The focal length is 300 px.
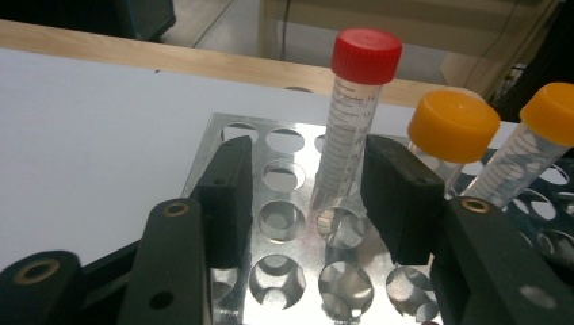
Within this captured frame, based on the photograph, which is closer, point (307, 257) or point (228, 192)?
point (228, 192)

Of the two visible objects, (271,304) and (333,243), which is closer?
(271,304)

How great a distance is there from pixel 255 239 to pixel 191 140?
6.69 inches

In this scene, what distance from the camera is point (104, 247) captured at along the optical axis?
173 mm

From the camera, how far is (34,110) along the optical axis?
0.25 meters

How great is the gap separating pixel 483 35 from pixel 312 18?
0.75 meters

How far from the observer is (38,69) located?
0.29 m

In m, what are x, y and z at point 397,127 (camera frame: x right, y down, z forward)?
(0.108, -0.034, 0.288)

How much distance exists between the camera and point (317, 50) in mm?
1947

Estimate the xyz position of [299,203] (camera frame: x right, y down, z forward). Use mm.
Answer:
(5, 16, 116)

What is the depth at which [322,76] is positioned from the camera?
1.257 feet

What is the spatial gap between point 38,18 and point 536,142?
4.975ft

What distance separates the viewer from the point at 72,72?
11.48 inches

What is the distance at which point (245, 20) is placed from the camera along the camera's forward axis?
2182 mm

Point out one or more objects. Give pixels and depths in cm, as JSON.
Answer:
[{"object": "metal rack", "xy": [271, 285], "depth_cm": 8.3}, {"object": "red cap", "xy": [366, 57], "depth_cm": 8.7}]

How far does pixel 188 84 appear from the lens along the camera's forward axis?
299 mm

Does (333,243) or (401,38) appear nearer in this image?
(333,243)

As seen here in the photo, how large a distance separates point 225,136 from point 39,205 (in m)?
0.14
